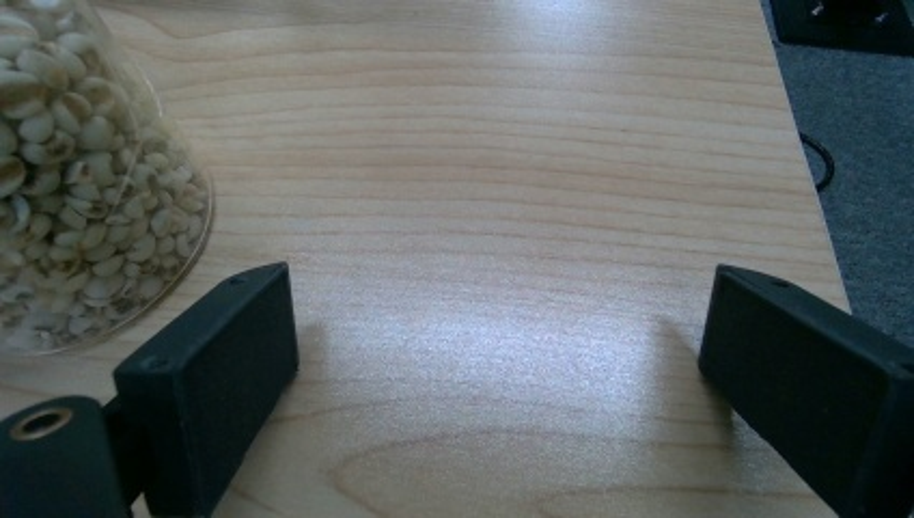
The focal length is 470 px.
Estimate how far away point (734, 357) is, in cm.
8.1
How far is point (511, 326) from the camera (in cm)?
10.3
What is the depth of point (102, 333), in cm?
9.9
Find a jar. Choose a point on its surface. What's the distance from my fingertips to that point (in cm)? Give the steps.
Where the fingertips would meet: at (492, 294), depth: about 11.2 cm
Jar: at (106, 193), depth: about 8.5 cm
Forward = object depth - fingertip depth = 8.5 - 11.2 = -2.7 cm
Right of the fingertips: about -7.3 cm
Down from the fingertips: about -2.0 cm
Straight-line distance = sqrt(forward^2 + right^2 + down^2) = sqrt((-2.7)^2 + (-7.3)^2 + (-2.0)^2) = 8.0 cm
